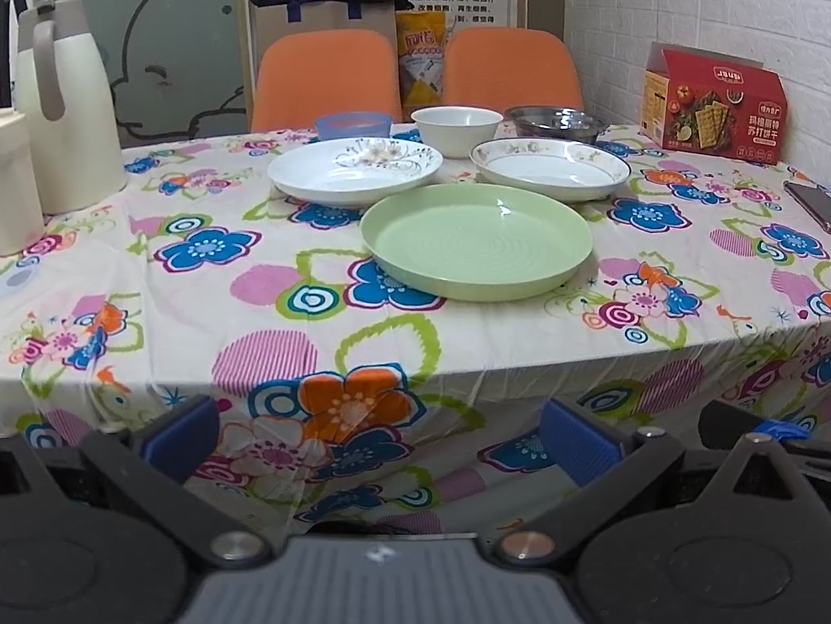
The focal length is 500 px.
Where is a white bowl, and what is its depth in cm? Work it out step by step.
Pixel: (453, 130)
Edge pixels: (420, 133), (495, 133)
Apparent span = 495 − 420 = 75 px
Real span ≈ 9.3 cm
Depth = focal length × real span ÷ apparent span = 500 × 9.3 ÷ 75 = 62.0 cm
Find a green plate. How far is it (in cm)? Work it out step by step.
Pixel: (460, 241)
Edge pixels: (363, 235), (591, 250)
Apparent span = √((591 − 363)² + (250 − 235)²) = 228 px
Real span ≈ 17.9 cm
Depth = focal length × real span ÷ apparent span = 500 × 17.9 ÷ 228 = 39.3 cm
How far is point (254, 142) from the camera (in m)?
0.717
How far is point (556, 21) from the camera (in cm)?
150.5
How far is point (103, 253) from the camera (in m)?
0.408
